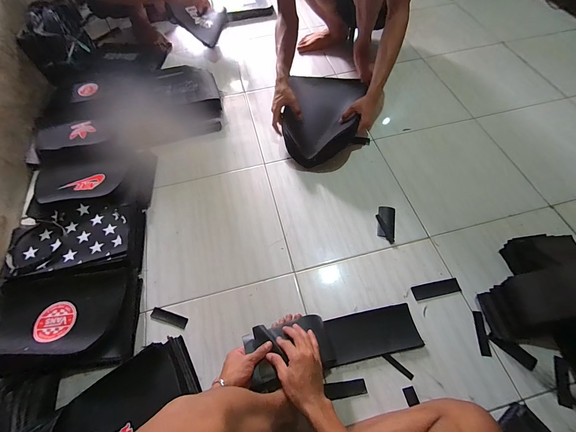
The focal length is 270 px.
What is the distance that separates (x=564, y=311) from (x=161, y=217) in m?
1.064

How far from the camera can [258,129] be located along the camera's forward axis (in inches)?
39.78

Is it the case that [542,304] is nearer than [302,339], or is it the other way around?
[302,339]

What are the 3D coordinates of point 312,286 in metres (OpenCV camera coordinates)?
(0.066, 0.187, 0.719)

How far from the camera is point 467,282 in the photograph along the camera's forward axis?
0.705 meters

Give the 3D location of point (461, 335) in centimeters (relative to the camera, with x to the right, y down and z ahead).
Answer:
(41.5, 28.4, 64.6)

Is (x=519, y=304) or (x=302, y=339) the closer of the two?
(x=302, y=339)

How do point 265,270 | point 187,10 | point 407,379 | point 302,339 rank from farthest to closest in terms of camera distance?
point 187,10 > point 265,270 > point 407,379 > point 302,339

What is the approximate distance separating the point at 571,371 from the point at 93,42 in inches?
77.82

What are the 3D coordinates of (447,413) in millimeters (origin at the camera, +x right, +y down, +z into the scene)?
(288, 356, 487)

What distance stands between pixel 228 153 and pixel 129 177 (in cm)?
32.5

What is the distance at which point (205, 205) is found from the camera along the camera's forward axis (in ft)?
2.820

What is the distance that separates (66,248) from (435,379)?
986 mm

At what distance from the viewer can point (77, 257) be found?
0.725 metres

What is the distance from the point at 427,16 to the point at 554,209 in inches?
42.30

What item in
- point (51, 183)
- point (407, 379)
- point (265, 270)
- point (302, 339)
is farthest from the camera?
point (51, 183)

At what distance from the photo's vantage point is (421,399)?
0.586m

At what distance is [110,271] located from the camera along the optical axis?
0.703 m

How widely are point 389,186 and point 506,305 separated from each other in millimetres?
426

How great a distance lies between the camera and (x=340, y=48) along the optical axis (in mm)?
1196

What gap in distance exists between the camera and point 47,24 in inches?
42.43

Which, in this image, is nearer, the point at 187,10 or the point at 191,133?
the point at 191,133

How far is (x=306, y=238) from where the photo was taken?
0.792 meters
